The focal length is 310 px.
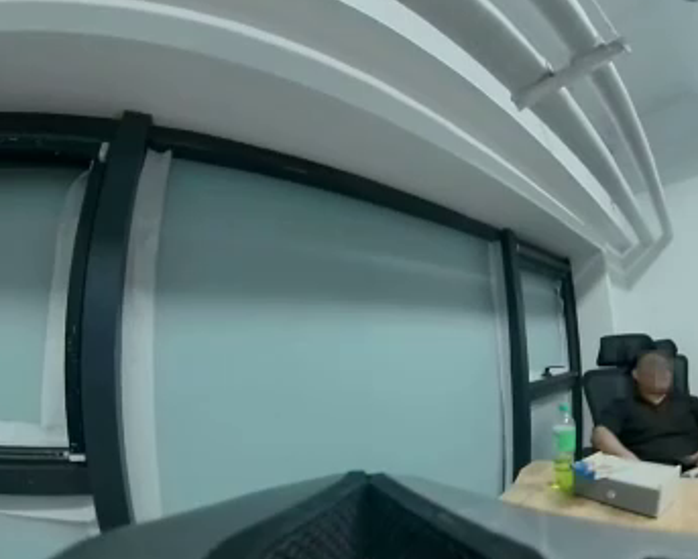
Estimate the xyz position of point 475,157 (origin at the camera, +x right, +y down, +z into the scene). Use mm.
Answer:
(440, -444, 1021)

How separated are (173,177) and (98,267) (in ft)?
1.174

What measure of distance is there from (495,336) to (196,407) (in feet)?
4.414

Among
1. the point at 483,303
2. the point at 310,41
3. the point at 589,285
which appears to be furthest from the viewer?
the point at 589,285

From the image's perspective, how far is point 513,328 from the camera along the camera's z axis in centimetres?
139.7

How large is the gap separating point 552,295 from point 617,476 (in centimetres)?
166.9

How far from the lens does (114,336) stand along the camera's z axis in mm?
579

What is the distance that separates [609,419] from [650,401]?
0.657 ft

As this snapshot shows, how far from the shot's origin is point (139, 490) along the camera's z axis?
1.880 ft

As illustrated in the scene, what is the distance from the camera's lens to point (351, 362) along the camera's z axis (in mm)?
979

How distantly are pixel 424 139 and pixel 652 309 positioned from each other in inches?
111.30

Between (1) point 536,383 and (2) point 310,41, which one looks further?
(1) point 536,383

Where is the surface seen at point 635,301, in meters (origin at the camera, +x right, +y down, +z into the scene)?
(2.650, 0.125, 2.179)

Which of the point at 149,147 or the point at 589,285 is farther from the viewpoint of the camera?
the point at 589,285

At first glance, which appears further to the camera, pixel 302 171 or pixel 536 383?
pixel 536 383

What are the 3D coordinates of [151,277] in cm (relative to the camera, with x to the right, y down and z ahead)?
(-51.1, -1.6, 73.1)

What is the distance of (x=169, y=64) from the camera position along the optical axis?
0.572m

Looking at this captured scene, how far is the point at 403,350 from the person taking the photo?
110.3 cm

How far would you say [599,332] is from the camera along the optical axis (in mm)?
1689

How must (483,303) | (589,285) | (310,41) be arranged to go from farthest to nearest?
(589,285), (483,303), (310,41)

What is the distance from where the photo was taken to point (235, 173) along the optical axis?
3.049 feet

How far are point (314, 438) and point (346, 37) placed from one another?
3.811 ft

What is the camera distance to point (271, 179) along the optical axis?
3.252ft
